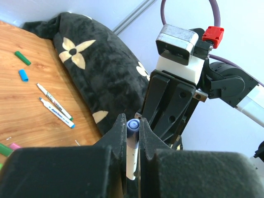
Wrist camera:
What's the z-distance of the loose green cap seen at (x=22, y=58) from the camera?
about 0.421 m
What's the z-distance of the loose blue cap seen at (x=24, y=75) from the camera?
about 0.389 m
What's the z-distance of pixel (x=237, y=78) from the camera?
about 0.250 m
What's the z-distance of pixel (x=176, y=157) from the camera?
about 0.035 m
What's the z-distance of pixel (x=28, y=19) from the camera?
about 0.527 m
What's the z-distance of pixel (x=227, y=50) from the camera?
about 0.673 m
